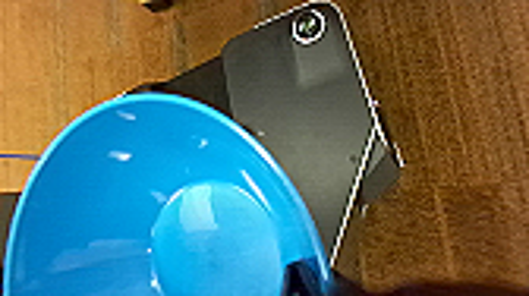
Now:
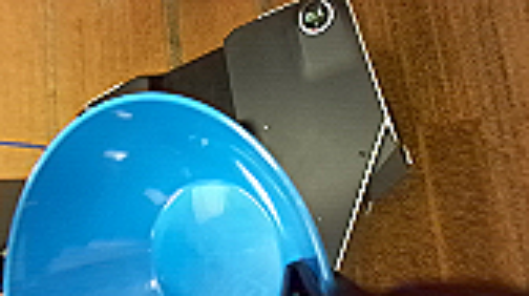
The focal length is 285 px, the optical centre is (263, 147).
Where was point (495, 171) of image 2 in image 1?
[517, 239]
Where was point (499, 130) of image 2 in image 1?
[519, 197]
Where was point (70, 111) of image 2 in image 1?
hidden
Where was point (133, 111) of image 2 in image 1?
on the gripper
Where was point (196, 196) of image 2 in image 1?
moved
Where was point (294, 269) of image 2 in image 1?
on the gripper
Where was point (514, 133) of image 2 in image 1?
out of view
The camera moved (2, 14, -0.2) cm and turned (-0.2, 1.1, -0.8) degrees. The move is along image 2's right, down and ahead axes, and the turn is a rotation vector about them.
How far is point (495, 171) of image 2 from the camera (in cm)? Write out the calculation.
Same point in image 1: (517, 239)
Lens distortion: small
Corrected for the turn = (517, 239) rotated by (0.2, -1.1, 0.8) degrees = (506, 240)
Disparity in y = 240 - 171 = 69 px
Pixels from centre = 240 - 147 = 93 px
Depth = (focal length * move down - pixels from centre * move ahead) / disparity = (285 * 14 - 93 * (-0.2)) / 69 = (3990 - (-18.6)) / 69 = 4008.6 / 69 = 58.1 cm
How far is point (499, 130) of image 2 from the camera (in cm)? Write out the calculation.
Same point in image 1: (519, 197)
Lens distortion: small
Corrected for the turn = (519, 197) rotated by (0.2, -1.1, 0.8) degrees = (508, 199)
Disparity in y = 199 - 130 = 69 px
Pixels from centre = 199 - 147 = 52 px
Depth = (focal length * move down - pixels from centre * move ahead) / disparity = (285 * 14 - 52 * (-0.2)) / 69 = (3990 - (-10.4)) / 69 = 4000.4 / 69 = 58.0 cm
